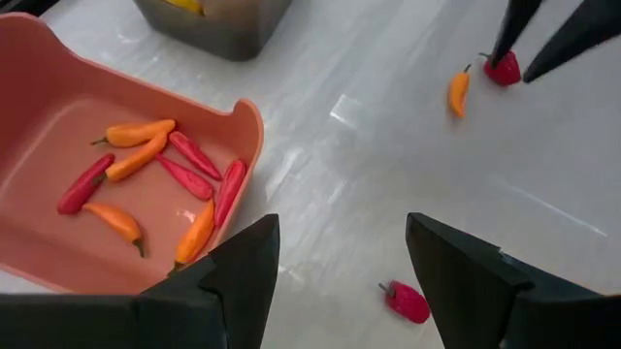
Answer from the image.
Operator: What depth would a depth sensor at the camera report for pixel column 513, row 246? Roughly is fine.
Robot: Roughly 28cm.
Operator: Need the closer of pixel column 126, row 184 and pixel column 438, row 151 to the camera.
Robot: Pixel column 126, row 184 is closer to the camera.
Operator: Camera-to-pixel column 168, row 53 range? Roughly is fine.
Robot: I'd say 30cm.
Operator: What distance separates pixel column 190, row 71 from the camera? Roughly is fine.
Robot: Depth: 30cm.
Operator: Is pixel column 475, row 149 less than 63cm from the camera? (Y/N)
Robot: Y
Operator: distance camera pixel column 306, row 21
Roughly is fine.
Robot: That's 34cm.
